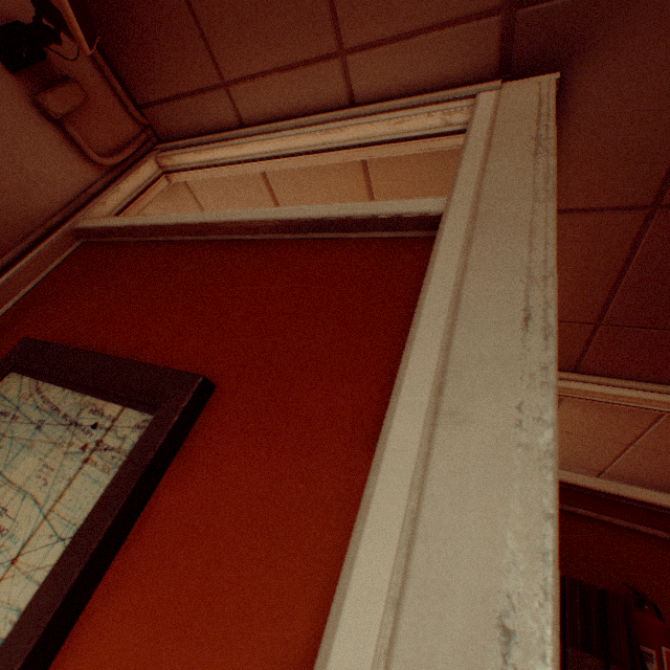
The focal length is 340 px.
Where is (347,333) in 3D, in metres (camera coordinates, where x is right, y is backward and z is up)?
(0.03, -0.72, 0.00)

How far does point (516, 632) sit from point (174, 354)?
31.8 inches

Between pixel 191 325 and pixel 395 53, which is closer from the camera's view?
pixel 191 325

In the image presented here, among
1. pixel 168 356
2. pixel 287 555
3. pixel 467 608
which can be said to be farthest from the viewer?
pixel 168 356

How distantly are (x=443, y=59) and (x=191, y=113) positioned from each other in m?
1.13

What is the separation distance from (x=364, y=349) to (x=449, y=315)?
0.60 ft

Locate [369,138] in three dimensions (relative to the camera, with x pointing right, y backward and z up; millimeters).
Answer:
(129, -1266, 742)

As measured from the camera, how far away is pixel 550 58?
1007mm

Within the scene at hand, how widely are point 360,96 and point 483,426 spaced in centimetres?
131

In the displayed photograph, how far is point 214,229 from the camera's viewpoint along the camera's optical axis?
1109mm

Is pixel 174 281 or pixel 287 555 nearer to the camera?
pixel 287 555

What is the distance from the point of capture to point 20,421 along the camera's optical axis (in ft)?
2.60

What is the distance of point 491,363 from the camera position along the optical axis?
506 mm

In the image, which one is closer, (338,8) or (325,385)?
(325,385)

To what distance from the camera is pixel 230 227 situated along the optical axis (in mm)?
1073

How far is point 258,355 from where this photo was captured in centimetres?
75

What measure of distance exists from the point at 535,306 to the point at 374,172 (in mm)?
1166

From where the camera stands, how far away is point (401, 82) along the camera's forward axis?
1183 mm

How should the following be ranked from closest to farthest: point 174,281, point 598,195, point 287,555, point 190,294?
1. point 287,555
2. point 190,294
3. point 174,281
4. point 598,195

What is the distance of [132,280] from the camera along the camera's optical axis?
3.70 feet

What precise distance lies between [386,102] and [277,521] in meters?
1.39

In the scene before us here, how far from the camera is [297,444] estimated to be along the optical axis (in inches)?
23.4

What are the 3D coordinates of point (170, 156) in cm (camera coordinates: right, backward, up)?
(-82, -167, 89)
